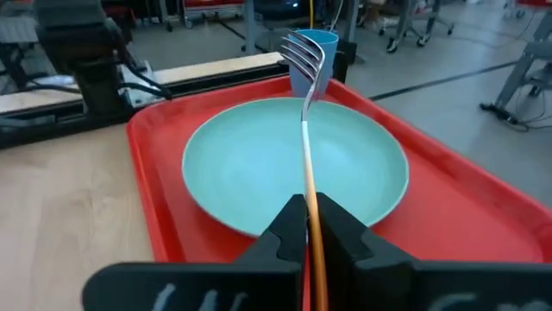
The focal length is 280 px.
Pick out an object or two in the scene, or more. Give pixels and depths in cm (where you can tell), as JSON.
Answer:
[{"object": "fork", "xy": [305, 112]}, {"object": "plate", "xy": [293, 164], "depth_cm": 34.1}]

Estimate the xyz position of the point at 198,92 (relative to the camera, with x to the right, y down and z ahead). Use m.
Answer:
(-0.130, -0.107, 0.463)

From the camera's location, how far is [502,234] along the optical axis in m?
0.269

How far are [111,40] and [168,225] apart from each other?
0.257 meters

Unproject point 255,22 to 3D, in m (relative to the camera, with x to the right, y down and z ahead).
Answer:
(-0.219, -1.381, 2.872)

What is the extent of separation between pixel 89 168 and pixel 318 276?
1.147ft

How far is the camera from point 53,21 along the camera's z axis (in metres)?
0.317

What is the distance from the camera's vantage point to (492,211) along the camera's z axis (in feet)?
0.960

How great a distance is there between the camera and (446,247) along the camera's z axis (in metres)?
0.256

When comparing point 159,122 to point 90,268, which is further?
point 159,122

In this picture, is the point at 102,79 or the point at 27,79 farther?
the point at 27,79

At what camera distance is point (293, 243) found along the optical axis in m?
0.066

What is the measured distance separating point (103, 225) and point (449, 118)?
2364mm

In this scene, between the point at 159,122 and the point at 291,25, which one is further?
the point at 291,25

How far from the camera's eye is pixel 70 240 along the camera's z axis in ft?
0.840

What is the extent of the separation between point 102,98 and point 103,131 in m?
0.047

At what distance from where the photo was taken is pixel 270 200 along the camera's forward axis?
0.293m

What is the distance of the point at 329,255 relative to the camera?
74 millimetres
